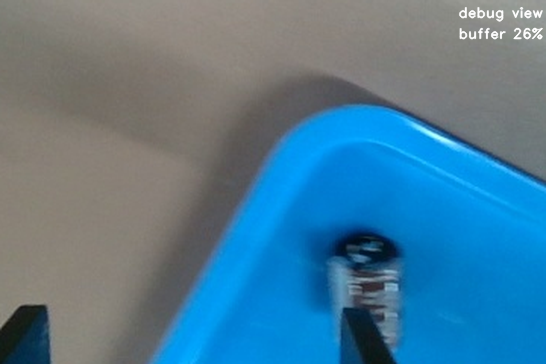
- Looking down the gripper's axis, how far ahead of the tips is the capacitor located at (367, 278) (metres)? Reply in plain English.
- 0.075 m more.
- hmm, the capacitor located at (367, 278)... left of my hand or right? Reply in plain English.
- Right, judging by the image.
